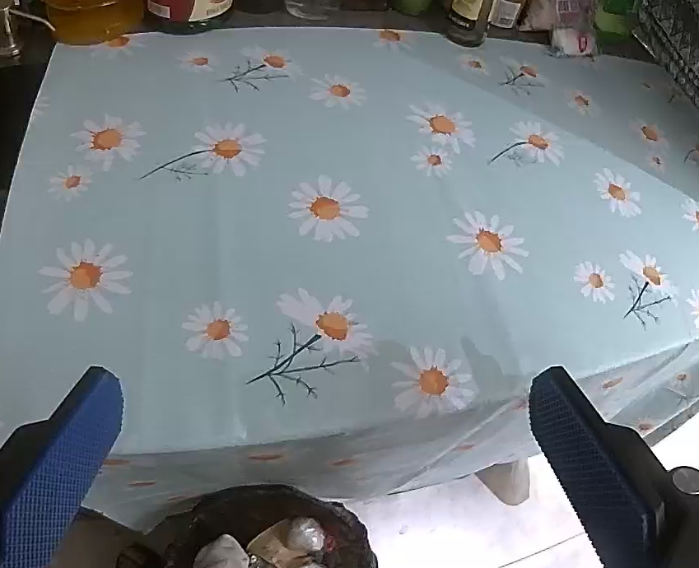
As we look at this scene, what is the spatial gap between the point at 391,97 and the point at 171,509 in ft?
1.78

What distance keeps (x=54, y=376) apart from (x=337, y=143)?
29.0 centimetres

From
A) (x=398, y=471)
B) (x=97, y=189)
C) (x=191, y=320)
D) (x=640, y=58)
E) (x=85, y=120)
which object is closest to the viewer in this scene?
(x=191, y=320)

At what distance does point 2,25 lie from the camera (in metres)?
0.39

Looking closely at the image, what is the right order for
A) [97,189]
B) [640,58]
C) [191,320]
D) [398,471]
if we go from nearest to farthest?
[191,320], [97,189], [398,471], [640,58]

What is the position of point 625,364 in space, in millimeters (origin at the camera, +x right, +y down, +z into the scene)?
(221, 69, 363)

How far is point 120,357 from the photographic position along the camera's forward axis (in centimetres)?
29.4

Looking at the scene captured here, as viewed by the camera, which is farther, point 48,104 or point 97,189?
point 48,104

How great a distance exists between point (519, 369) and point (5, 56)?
579mm

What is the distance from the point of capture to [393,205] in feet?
1.30

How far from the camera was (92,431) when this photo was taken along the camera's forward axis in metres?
0.10

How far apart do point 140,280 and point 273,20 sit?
1.149 feet

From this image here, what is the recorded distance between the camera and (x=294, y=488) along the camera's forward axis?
0.58m

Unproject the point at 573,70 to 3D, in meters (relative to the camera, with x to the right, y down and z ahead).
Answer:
(0.298, -0.272, 0.578)

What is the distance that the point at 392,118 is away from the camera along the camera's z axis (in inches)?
17.78

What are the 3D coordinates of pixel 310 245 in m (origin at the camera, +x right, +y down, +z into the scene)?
(-0.028, -0.027, 0.364)

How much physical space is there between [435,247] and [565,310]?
4.55 inches

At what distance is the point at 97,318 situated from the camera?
0.997ft

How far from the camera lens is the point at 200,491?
1.681 feet

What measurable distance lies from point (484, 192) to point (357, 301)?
16.3cm

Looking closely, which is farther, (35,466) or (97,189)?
(97,189)

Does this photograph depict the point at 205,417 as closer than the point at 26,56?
Yes

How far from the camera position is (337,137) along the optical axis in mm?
426
